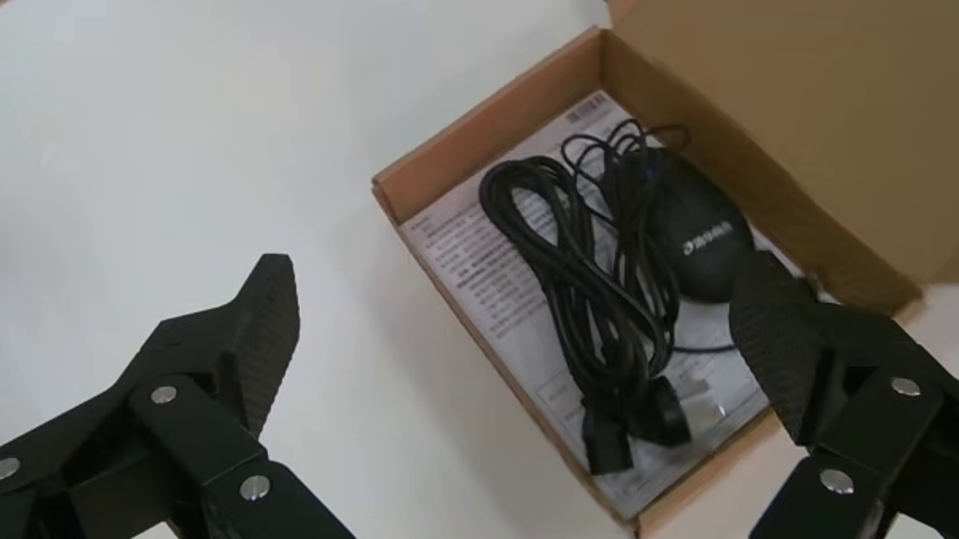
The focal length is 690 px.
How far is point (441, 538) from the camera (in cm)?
37.4
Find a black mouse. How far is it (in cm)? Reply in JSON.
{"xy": [698, 225], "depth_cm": 38.8}
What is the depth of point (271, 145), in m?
0.508
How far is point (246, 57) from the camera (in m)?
0.549
